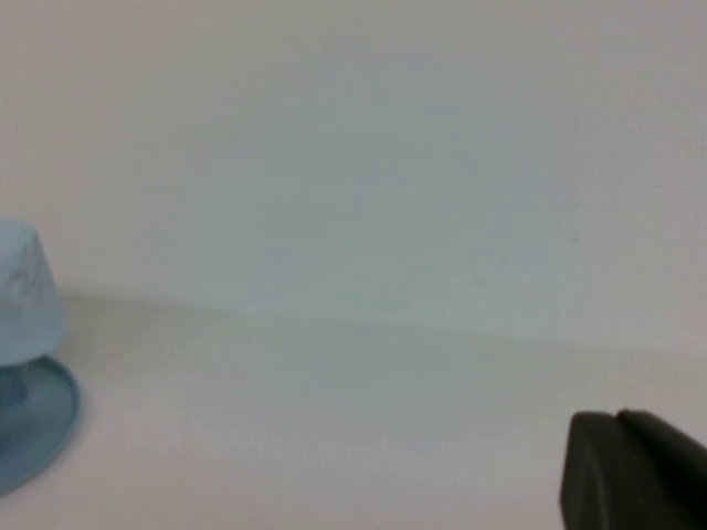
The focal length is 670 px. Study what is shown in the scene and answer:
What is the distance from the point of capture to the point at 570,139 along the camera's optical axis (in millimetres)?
496

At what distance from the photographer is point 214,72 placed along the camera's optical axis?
49.4cm

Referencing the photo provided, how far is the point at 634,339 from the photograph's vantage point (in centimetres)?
58.3

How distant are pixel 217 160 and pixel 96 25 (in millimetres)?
128

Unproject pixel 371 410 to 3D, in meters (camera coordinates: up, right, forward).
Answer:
(-0.106, 0.021, 0.512)

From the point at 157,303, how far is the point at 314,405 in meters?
0.19

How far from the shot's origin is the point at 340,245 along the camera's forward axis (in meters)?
0.56

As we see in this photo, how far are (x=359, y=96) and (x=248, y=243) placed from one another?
0.16 m

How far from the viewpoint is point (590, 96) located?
0.48 metres

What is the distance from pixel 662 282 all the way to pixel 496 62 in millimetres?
232

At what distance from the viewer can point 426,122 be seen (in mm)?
501

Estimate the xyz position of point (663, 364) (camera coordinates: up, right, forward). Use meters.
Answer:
(-0.081, 0.279, 0.589)

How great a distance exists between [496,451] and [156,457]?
239mm

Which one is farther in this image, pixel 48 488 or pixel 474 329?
pixel 474 329

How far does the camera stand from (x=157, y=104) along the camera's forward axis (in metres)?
0.52

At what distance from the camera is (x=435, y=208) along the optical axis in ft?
1.77

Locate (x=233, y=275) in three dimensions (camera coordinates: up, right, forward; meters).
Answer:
(-0.003, -0.098, 0.590)

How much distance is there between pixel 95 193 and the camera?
0.56 meters

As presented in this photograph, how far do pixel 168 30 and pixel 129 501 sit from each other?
325mm
